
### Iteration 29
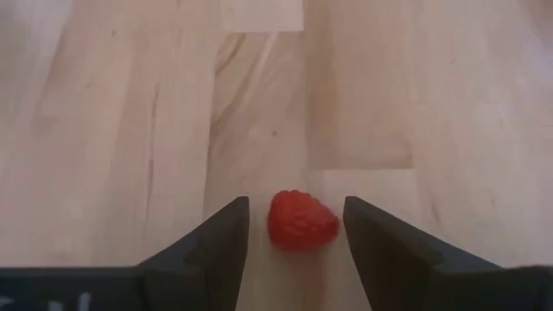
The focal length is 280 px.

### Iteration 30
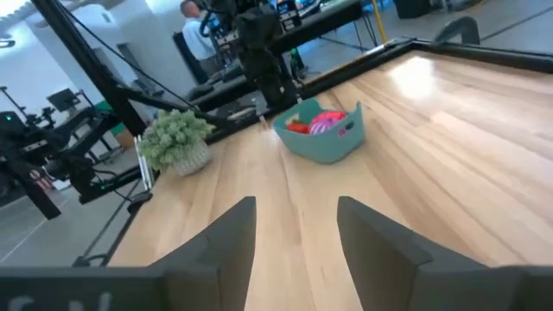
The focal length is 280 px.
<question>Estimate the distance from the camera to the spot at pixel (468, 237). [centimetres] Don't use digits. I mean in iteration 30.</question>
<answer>Twenty-four centimetres.</answer>
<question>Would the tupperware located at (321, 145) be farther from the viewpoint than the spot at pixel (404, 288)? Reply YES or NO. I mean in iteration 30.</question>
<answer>YES.</answer>
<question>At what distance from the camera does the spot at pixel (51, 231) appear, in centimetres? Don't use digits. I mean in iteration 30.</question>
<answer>Three hundred forty-six centimetres.</answer>
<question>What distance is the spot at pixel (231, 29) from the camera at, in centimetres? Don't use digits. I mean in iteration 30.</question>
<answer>Fifty-two centimetres.</answer>
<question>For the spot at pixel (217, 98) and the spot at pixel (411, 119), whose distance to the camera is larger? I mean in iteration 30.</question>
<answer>The spot at pixel (217, 98).</answer>
